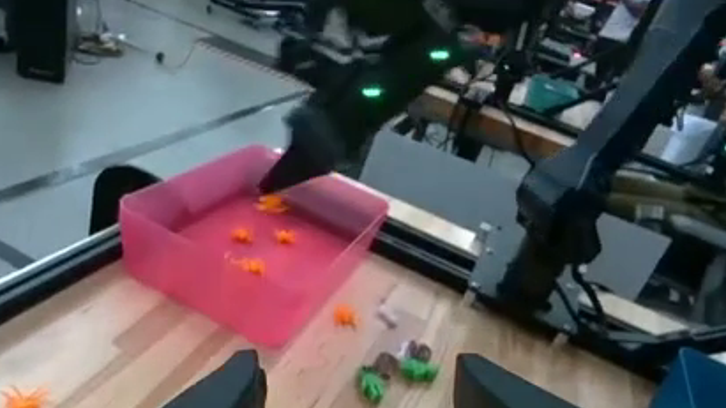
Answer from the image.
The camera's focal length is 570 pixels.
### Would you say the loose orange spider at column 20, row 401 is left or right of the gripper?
The loose orange spider at column 20, row 401? left.

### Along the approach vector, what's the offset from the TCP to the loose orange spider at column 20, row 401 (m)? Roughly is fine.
0.23 meters forward.

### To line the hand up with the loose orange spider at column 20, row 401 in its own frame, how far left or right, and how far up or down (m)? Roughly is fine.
You'd move 0.20 meters left and 0.15 meters down.

